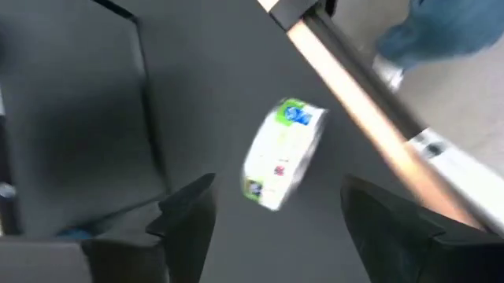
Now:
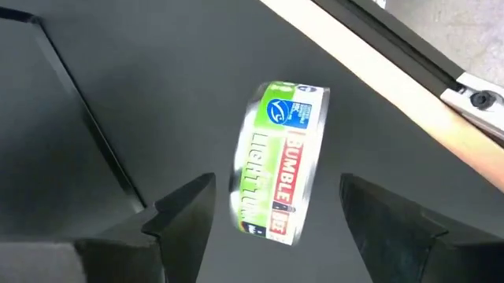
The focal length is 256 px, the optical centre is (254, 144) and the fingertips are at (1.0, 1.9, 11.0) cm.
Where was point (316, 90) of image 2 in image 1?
[318, 109]
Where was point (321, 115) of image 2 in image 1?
[318, 123]
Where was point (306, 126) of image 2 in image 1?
[306, 124]
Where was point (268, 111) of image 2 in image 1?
[284, 112]
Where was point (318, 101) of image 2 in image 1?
[318, 115]
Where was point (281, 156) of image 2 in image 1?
[287, 138]
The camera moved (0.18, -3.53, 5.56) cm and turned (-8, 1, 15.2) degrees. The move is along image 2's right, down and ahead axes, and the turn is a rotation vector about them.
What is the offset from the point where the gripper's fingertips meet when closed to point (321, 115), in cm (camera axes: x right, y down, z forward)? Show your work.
In image 1: (318, 123)
Lens distortion: small
Corrected for the turn = (318, 123) rotated by (8, -1, -15.2) degrees = (302, 71)
Parallax in y = 71 - 115 = -44 px
Pixels from centre = 71 - 144 = -73 px
Depth = (focal length * move down - pixels from centre * move ahead) / parallax = (256 * (-3.53) - (-73) * 5.56) / (-44) = (-903.68 - (-405.88)) / (-44) = -497.8 / (-44) = 11.3 cm
Right of the camera = (x - centre x) * depth / focal length = (321 - 254) * 11.3 / 256 = 3.0 cm
Down from the camera = (y - centre y) * depth / focal length = (115 - 144) * 11.3 / 256 = -1.3 cm
From the fingertips = (right, down, depth) - fingertips = (3.0, -1.3, 11.3) - (1.0, 1.9, 11.0) = (2.0, -3.2, 0.3) cm
If I closed now, would that point be between the fingertips? no
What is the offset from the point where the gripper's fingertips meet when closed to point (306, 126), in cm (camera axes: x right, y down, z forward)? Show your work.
In image 1: (306, 124)
Lens distortion: small
Corrected for the turn = (306, 124) rotated by (8, -1, -15.2) degrees = (291, 75)
Parallax in y = 75 - 126 = -51 px
Pixels from centre = 75 - 144 = -69 px
Depth = (focal length * move down - pixels from centre * move ahead) / parallax = (256 * (-3.53) - (-69) * 5.56) / (-51) = (-903.68 - (-383.64)) / (-51) = -520.04 / (-51) = 10.2 cm
Right of the camera = (x - centre x) * depth / focal length = (306 - 254) * 10.2 / 256 = 2.1 cm
Down from the camera = (y - centre y) * depth / focal length = (126 - 144) * 10.2 / 256 = -0.7 cm
From the fingertips = (right, down, depth) - fingertips = (2.1, -0.7, 10.2) - (1.0, 1.9, 11.0) = (1.1, -2.6, -0.8) cm
If I closed now, would that point be between the fingertips? no
